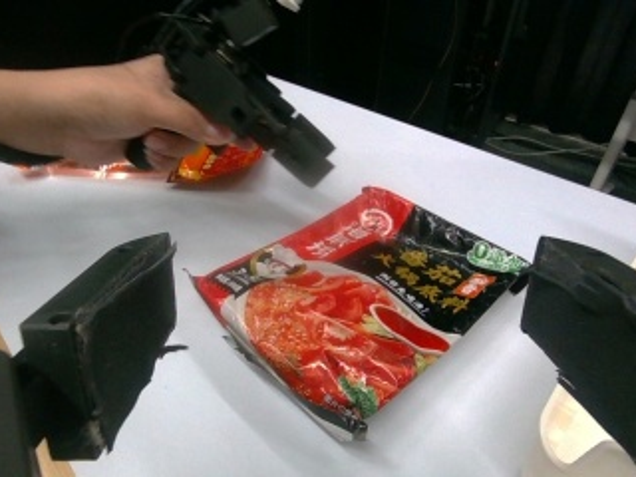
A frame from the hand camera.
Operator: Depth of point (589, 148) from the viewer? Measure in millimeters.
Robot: 2001 millimeters
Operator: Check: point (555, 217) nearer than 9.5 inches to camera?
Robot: No
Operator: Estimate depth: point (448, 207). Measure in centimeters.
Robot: 42.1 centimeters
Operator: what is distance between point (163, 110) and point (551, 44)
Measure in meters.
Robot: 2.162 meters
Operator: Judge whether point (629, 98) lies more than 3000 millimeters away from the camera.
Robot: No
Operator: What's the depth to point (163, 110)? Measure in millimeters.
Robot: 277 millimeters
